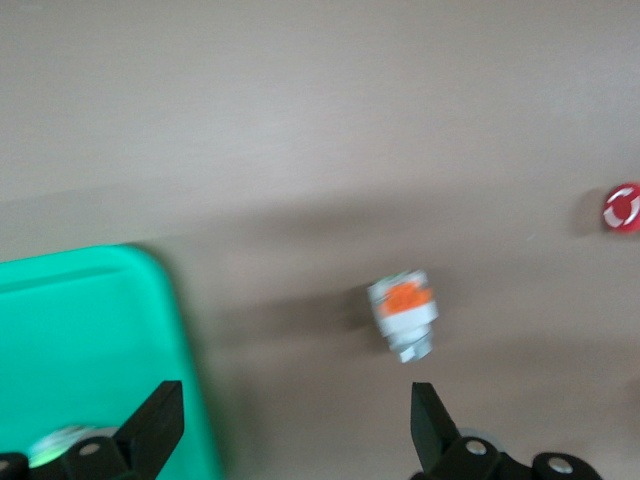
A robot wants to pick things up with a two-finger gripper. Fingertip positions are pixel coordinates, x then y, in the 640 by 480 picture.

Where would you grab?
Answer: [[366, 326], [439, 301]]

